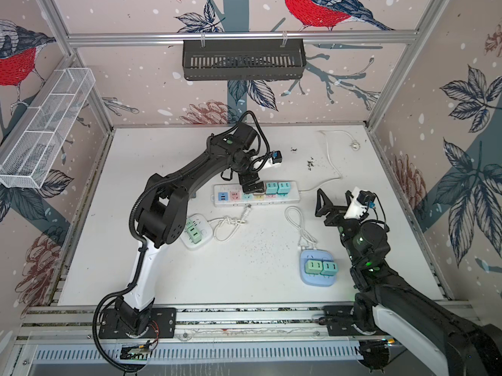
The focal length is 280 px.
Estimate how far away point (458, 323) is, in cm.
46.5
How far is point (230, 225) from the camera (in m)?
0.921
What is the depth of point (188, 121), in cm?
126.2
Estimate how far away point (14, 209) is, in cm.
74.7
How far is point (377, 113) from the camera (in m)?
1.200
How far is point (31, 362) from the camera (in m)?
0.705
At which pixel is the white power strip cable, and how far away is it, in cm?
(325, 168), 108.3 cm
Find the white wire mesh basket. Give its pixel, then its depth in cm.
(40, 135), 77.8 cm
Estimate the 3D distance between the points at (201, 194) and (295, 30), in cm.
67.0
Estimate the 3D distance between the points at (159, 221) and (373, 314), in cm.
53.4
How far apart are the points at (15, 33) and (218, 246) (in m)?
0.852
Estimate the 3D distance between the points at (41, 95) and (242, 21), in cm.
67.7
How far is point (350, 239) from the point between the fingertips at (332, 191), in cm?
15.9
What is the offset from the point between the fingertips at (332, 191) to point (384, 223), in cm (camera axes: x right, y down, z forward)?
5.7, 5.2, -16.9
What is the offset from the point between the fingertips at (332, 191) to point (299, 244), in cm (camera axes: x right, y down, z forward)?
-8.4, 18.2, 6.0
